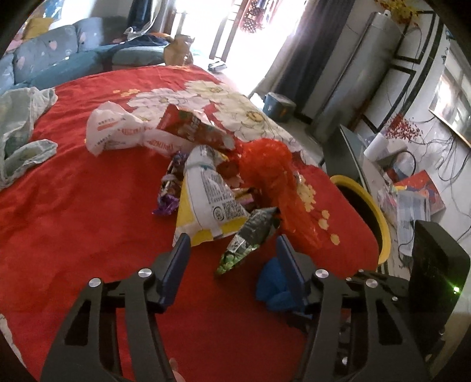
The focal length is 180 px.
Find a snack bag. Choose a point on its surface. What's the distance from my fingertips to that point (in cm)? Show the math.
Where the fingertips would meet: pixel (233, 240), depth ≈ 13.1 cm
Snack bag: pixel (210, 214), depth ≈ 14.7 cm
Forward = object depth − fingertip depth = 14.7 − 13.1 = 1.6 cm
Right of the fingertips ≈ -2.0 cm
Down from the fingertips ≈ -1.7 cm
Straight-line distance = √(forward² + right² + down²) = √(1.6² + (-2.0)² + (-1.7)²) = 3.1 cm
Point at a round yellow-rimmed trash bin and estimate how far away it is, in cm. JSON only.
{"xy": [355, 194], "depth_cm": 46.2}
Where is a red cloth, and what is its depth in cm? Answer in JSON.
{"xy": [223, 338], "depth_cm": 10.9}
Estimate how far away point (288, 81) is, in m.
1.668
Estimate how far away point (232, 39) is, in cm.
170.7
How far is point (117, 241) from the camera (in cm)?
13.2
